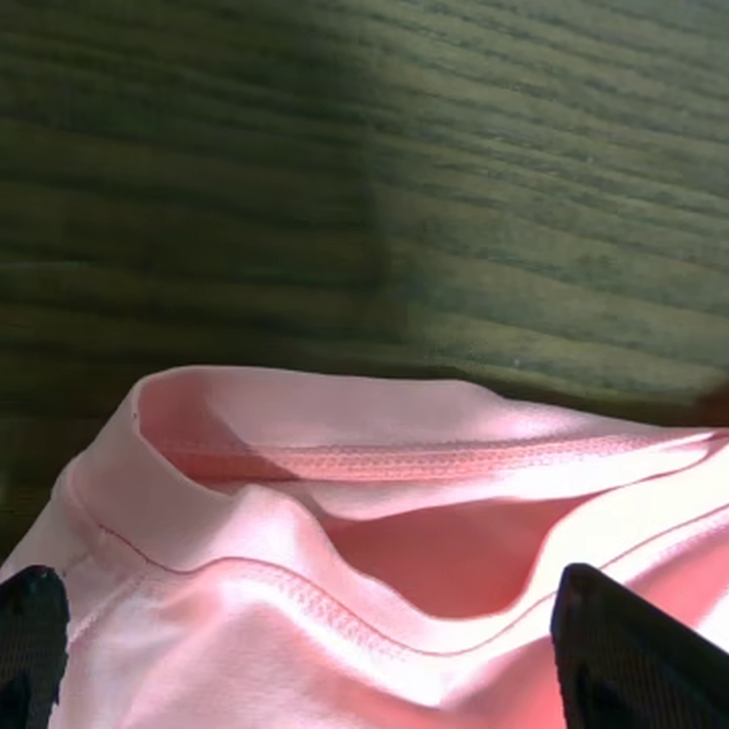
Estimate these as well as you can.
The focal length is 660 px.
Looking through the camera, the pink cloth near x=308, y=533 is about 124mm away.
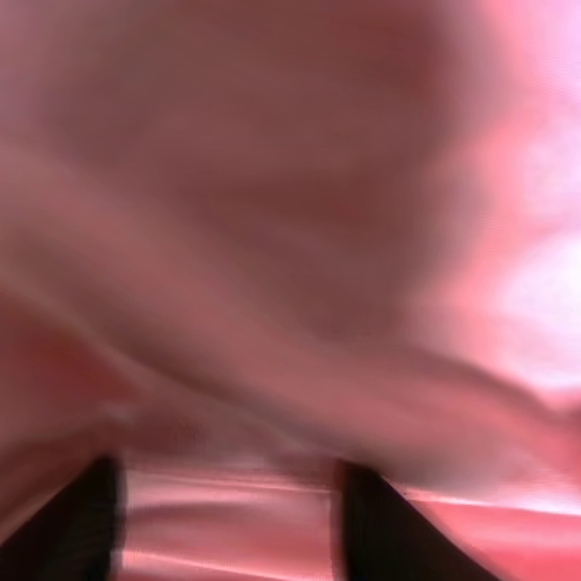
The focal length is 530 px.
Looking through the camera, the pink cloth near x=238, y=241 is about 88mm away.
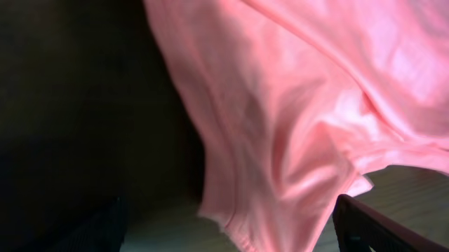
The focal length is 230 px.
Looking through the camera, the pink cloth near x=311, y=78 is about 150mm away.
